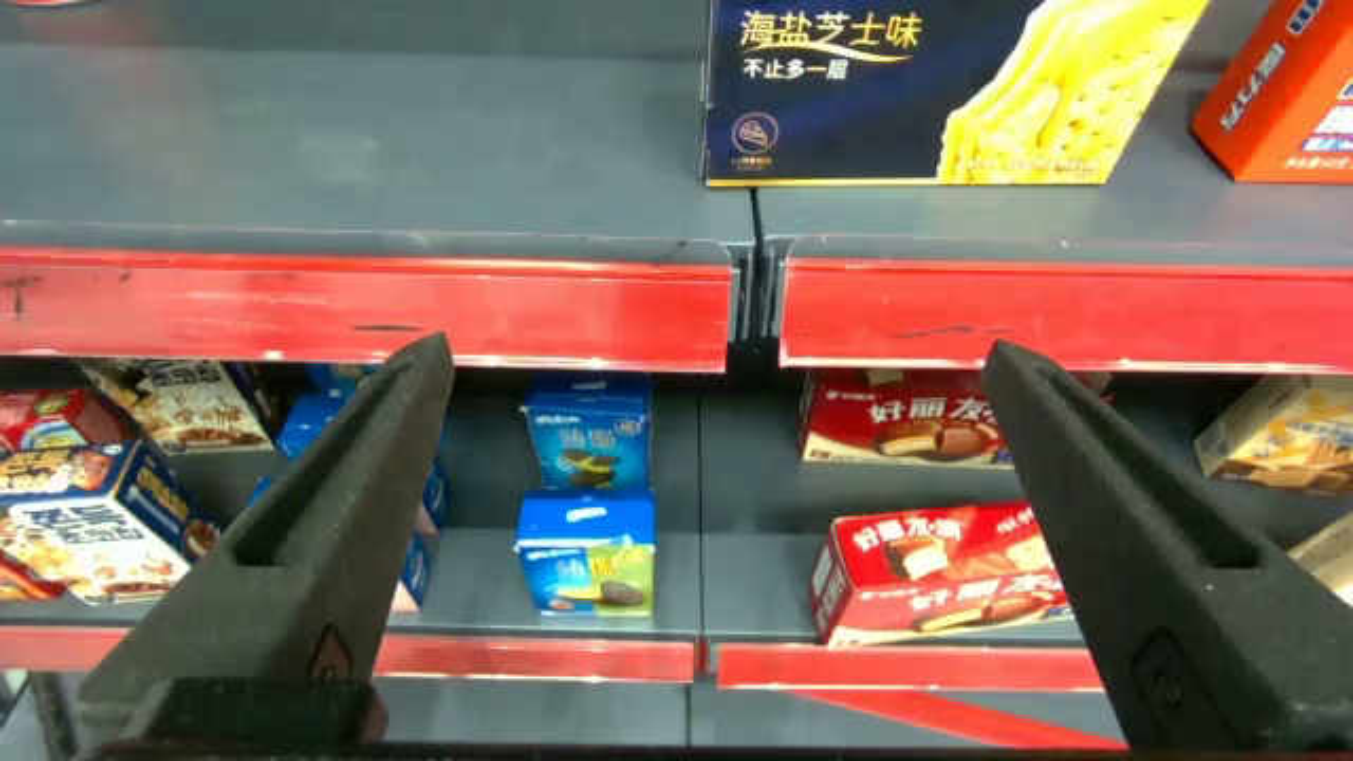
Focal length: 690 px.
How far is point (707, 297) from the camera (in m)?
0.249
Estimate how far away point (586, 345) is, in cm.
25.9
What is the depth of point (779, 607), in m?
0.584
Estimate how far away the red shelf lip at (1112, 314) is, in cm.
24.9
